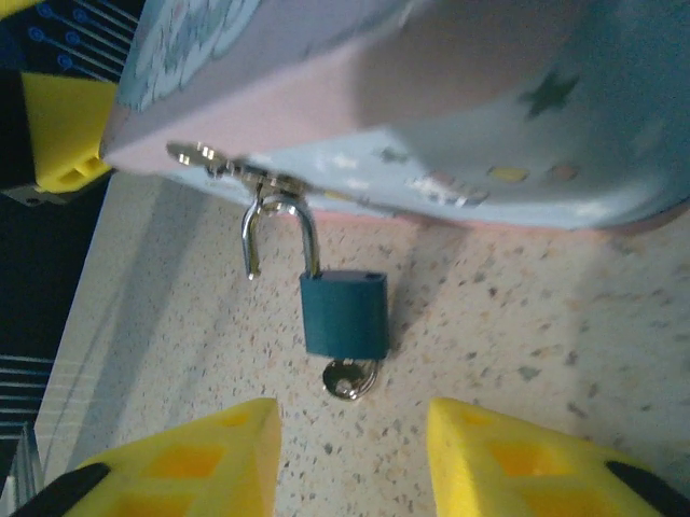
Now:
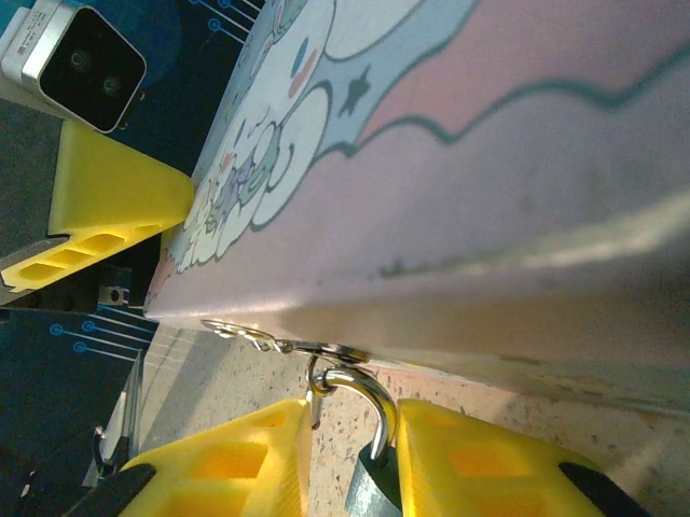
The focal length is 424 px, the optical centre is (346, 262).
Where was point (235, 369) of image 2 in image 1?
[160, 357]
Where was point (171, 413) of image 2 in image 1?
[88, 447]
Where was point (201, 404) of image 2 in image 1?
[126, 413]
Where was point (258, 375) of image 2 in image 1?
[188, 344]
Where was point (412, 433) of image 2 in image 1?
on the gripper
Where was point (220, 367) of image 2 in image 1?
[141, 368]
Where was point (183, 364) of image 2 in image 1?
[93, 395]
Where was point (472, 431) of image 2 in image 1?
on the gripper
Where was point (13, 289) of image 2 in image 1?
out of view
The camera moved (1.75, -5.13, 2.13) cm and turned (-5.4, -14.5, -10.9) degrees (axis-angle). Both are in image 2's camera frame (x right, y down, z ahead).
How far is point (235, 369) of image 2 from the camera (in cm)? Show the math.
In image 1: (160, 357)
Lens distortion: small
Without the rotation = (160, 357) rotated by (5.4, 14.5, 10.9) degrees = (269, 286)
Disparity in y = 286 − 369 = -83 px
Pixels from centre = 286 − 262 = 24 px
Depth = (focal length × move down − pixels from centre × move ahead) ÷ disparity = (424 × (-5.13) − 24 × 2.13) ÷ (-83) = (-2175.12 − 51.12) ÷ (-83) = -2226.24 ÷ (-83) = 26.8 cm
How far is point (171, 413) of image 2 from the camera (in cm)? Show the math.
In image 1: (88, 447)
Lens distortion: small
Without the rotation = (88, 447) rotated by (5.4, 14.5, 10.9) degrees = (201, 349)
Disparity in y = 349 − 413 = -64 px
Pixels from centre = 349 − 262 = 87 px
Depth = (focal length × move down − pixels from centre × move ahead) ÷ disparity = (424 × (-5.13) − 87 × 2.13) ÷ (-64) = (-2175.12 − 185.31) ÷ (-64) = -2360.43 ÷ (-64) = 36.9 cm
